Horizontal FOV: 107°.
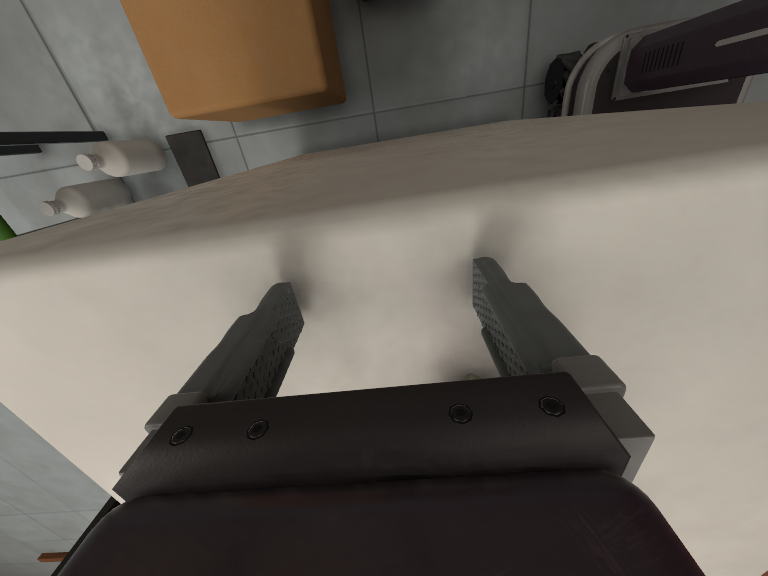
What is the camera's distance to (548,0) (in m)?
0.798

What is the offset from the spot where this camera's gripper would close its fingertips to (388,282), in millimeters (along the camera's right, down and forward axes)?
(3, -6, 4)

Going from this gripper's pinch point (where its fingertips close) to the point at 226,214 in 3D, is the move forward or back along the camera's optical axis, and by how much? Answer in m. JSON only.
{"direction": "forward", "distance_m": 0.024}

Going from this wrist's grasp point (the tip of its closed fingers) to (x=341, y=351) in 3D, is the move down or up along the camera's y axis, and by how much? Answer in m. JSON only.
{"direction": "down", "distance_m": 0.038}

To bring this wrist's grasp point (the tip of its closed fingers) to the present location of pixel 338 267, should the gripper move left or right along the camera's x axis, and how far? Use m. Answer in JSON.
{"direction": "left", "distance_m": 0.024}

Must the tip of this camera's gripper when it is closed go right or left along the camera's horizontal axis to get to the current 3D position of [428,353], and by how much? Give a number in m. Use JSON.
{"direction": "right", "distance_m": 0.029}

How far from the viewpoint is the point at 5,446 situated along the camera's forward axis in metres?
1.901

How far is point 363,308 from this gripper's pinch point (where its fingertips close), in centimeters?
1.9

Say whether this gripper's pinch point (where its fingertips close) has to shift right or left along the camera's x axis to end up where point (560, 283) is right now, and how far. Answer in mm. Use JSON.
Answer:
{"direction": "right", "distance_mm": 98}

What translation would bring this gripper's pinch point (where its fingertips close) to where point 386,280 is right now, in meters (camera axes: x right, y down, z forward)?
(0.002, -0.007, 0.003)

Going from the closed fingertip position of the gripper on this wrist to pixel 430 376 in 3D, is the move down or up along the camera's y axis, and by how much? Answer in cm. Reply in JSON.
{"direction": "down", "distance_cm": 5.7}

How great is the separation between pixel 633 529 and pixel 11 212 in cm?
188.3

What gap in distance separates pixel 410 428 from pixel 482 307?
0.287 ft

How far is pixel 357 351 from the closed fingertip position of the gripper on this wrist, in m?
0.050

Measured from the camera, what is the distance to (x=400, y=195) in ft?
0.492

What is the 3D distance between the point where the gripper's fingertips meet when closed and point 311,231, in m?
0.049

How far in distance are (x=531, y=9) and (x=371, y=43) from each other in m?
0.463

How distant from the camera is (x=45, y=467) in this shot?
2.019 meters

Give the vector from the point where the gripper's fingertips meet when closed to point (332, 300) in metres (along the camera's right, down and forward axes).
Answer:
(-0.029, 0.004, 0.010)

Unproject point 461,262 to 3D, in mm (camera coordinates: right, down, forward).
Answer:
(41, -14, 151)
